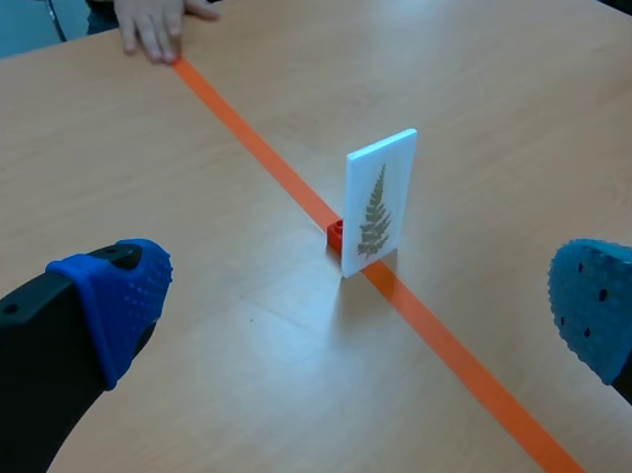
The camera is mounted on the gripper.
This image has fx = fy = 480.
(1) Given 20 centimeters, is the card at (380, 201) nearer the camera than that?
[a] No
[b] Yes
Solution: a
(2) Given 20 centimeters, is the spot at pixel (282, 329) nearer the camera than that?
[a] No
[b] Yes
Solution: a
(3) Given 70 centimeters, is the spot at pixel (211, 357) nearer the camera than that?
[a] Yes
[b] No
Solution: a
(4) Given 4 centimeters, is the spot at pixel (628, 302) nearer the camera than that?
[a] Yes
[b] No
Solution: b
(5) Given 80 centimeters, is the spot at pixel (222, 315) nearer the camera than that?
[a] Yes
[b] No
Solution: a
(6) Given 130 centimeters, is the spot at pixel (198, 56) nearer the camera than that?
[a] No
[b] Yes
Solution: b
